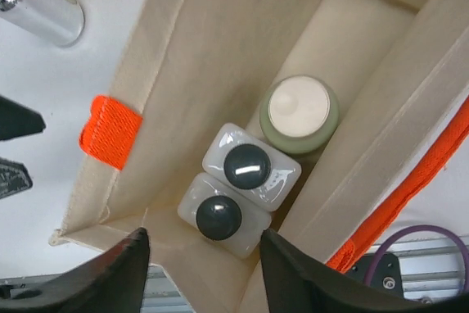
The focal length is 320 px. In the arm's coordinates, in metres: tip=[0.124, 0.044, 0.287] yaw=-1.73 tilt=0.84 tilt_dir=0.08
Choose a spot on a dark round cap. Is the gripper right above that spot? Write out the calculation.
Dark round cap: pixel (218, 214)
Going straight down, the gripper lands at: (241, 211)
Offset right in the image ≈ -0.016 m
Offset up in the image ≈ -0.002 m
Image right, in the arm's axes = (cos(yaw), sin(yaw)) = (cos(-1.73), sin(-1.73)) = (-0.159, -0.987)
Image up, in the arm's axes = (-sin(yaw), cos(yaw)) = (0.987, -0.159)
Move = offset right * image right + offset up * image up = -0.016 * (-0.159, -0.987) + (-0.002) * (0.987, -0.159) = (0.001, 0.016) m
Target = tip + move = (0.124, 0.044) + (0.001, 0.016) = (0.125, 0.060) m
Length of the move = sqrt(0.001^2 + 0.016^2) = 0.016 m
Lined up (within 0.02 m)? 0.016 < 0.02, so yes
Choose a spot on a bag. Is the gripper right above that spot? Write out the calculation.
Bag: pixel (202, 60)
Going straight down, the gripper lands at: (241, 211)
Offset right in the image ≈ -0.025 m
Offset up in the image ≈ 0.110 m
Image right, in the arm's axes = (cos(yaw), sin(yaw)) = (cos(-1.73), sin(-1.73)) = (-0.159, -0.987)
Image up, in the arm's axes = (-sin(yaw), cos(yaw)) = (0.987, -0.159)
Move = offset right * image right + offset up * image up = -0.025 * (-0.159, -0.987) + 0.110 * (0.987, -0.159) = (0.113, 0.007) m
Target = tip + move = (0.124, 0.044) + (0.113, 0.007) = (0.237, 0.051) m
Length of the move = sqrt(0.113^2 + 0.007^2) = 0.113 m
Lined up (within 0.02 m)? 0.113 >= 0.02, so no
